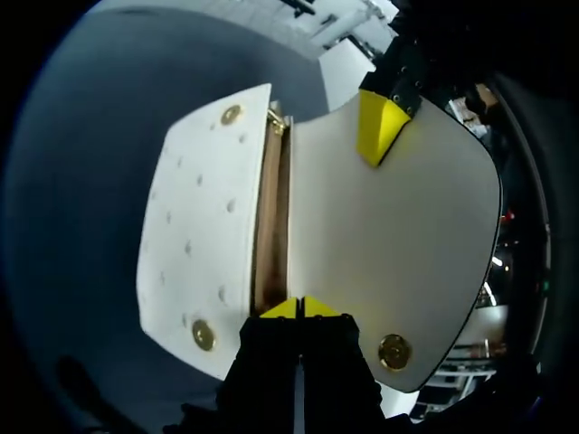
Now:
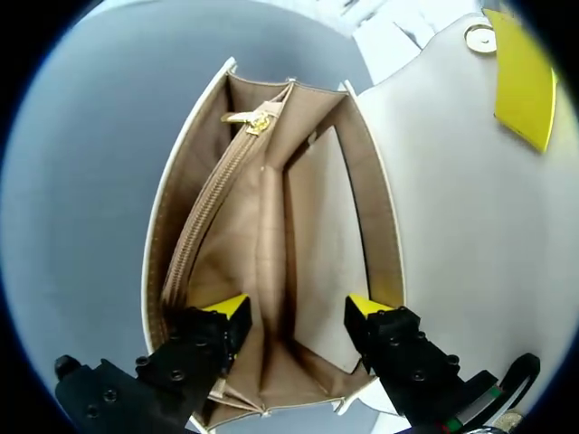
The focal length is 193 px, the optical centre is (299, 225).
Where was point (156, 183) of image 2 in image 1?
[144, 190]
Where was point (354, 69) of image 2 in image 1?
[311, 94]
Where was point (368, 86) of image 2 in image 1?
[322, 110]
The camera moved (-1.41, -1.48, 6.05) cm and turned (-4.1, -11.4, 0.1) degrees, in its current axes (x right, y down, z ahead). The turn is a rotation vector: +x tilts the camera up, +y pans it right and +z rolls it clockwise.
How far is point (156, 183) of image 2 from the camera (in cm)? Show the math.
Match in image 1: (144, 190)
Lens distortion: too large to triangulate
Estimated depth ≈ 13.7 cm
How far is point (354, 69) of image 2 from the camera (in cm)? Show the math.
Match in image 1: (311, 94)
Lens distortion: too large to triangulate
Estimated depth ≈ 31.7 cm
